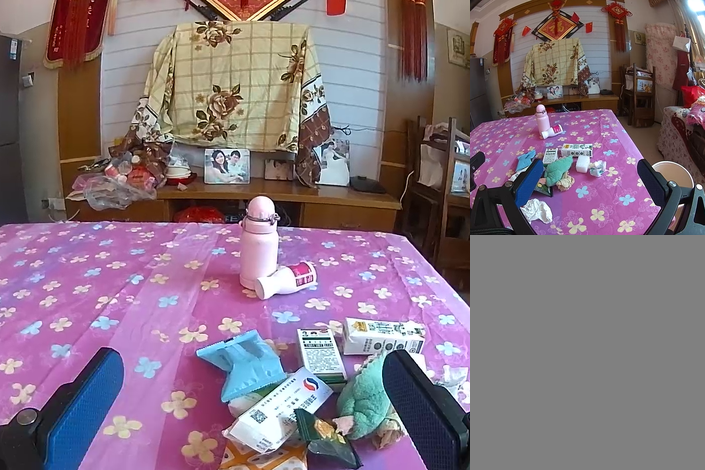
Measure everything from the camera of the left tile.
| the spot at pixel (329, 355) observed depth | 355 mm |
| the blue wrapper at (245, 367)–the tipped white bottle at (288, 281) distance | 241 mm |
| depth of the tipped white bottle at (288, 281) | 529 mm |
| spatial distance the dark green wrapper at (325, 435) to the pink flowered tablecloth at (56, 292) | 547 mm |
